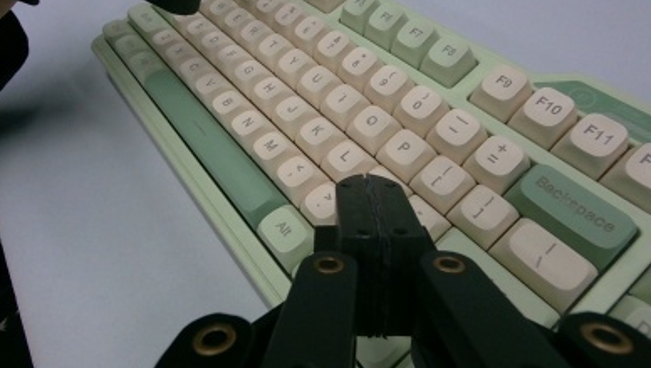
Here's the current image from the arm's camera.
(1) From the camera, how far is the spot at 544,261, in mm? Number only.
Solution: 112
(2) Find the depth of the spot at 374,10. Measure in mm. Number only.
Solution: 181
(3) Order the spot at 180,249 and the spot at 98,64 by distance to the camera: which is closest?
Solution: spot at 180,249
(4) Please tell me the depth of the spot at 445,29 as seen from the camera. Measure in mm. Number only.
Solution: 172
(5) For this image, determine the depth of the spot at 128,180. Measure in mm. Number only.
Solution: 203
